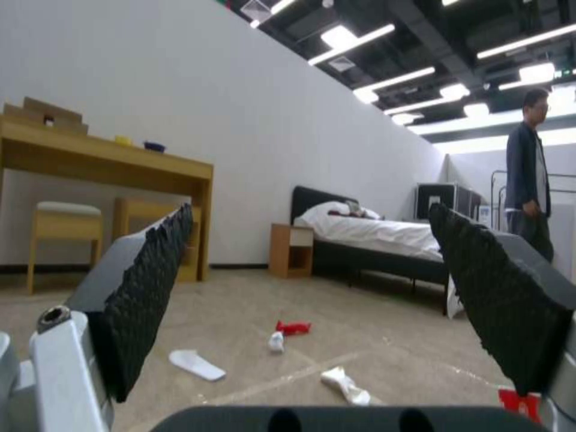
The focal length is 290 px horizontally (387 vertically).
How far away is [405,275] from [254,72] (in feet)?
7.391

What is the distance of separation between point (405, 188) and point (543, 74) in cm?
355.6

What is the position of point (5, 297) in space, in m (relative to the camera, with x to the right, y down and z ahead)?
(-1.542, 0.330, 1.582)

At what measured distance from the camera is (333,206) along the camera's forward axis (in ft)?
11.665

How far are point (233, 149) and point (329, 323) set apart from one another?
1892 mm

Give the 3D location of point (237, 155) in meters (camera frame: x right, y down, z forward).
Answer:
(-0.561, -0.497, 3.165)

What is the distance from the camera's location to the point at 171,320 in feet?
5.114

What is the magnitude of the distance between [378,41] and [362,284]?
4287mm

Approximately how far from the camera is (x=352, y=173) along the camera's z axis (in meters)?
4.490

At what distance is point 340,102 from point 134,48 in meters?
2.724

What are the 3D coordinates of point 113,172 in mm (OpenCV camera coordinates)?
(-1399, -262, 2319)

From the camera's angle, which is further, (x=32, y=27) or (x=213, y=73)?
(x=213, y=73)

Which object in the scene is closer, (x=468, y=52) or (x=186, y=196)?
(x=186, y=196)

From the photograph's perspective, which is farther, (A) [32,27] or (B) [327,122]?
(B) [327,122]

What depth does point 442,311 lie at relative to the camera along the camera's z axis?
7.924ft

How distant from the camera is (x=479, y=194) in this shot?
226.18 inches

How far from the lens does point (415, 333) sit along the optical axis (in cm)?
180.4

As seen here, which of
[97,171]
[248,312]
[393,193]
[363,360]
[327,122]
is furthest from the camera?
[393,193]

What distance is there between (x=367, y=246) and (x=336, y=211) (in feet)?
2.387

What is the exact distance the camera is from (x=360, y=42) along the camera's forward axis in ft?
19.195

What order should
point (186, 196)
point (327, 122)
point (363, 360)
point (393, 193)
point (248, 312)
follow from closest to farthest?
point (363, 360) → point (248, 312) → point (186, 196) → point (327, 122) → point (393, 193)

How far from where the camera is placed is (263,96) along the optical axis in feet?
11.074

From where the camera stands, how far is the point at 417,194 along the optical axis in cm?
579.6
